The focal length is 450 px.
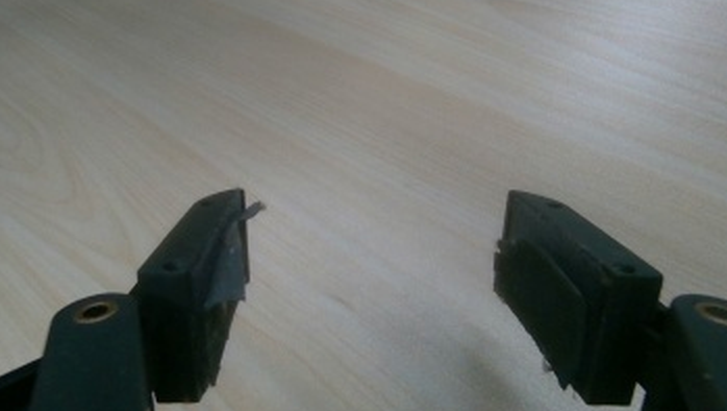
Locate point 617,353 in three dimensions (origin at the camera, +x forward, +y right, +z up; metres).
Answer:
(0.074, 0.039, -0.023)

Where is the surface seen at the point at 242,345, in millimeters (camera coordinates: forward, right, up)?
(140, -38, -43)

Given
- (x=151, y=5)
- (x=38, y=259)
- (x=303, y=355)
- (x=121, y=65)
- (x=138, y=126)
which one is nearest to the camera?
(x=303, y=355)

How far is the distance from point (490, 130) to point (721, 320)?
11.7cm

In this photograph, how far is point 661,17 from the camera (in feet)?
0.649

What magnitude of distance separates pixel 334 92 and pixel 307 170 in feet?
0.138

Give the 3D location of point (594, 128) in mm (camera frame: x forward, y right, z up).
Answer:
(170, 84, 28)

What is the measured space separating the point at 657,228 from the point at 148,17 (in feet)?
0.860

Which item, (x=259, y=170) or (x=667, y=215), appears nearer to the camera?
(x=667, y=215)

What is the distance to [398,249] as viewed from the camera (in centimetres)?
15.3

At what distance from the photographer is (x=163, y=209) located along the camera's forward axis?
17.2 centimetres

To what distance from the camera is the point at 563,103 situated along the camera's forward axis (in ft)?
0.585

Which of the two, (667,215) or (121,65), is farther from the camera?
(121,65)

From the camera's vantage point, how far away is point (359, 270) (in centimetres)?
15.0

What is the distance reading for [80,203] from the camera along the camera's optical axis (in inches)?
7.01

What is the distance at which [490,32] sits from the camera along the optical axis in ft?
0.673

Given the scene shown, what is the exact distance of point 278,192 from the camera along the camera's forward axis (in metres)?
0.170

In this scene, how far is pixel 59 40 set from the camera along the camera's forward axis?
246mm

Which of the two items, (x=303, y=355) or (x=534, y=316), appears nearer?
(x=534, y=316)

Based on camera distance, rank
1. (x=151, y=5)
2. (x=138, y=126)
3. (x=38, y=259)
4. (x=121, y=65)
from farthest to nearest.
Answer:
(x=151, y=5), (x=121, y=65), (x=138, y=126), (x=38, y=259)

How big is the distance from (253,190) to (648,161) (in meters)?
0.141

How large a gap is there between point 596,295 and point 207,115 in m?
0.172

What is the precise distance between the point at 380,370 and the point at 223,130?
0.119 m
